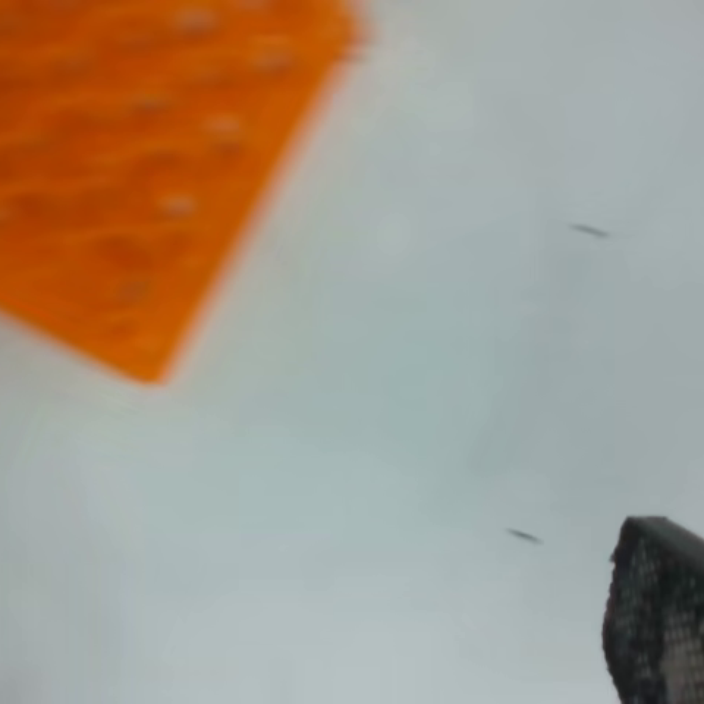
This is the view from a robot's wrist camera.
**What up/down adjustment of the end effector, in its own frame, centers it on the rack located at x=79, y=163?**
1.3 cm up in the wrist view.

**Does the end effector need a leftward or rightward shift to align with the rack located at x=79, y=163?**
Going by the photo, left.

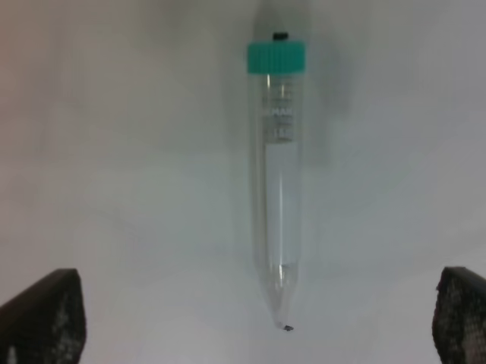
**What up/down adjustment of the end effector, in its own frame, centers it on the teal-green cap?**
5.3 cm up in the wrist view.

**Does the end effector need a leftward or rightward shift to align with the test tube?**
Going by the photo, right.

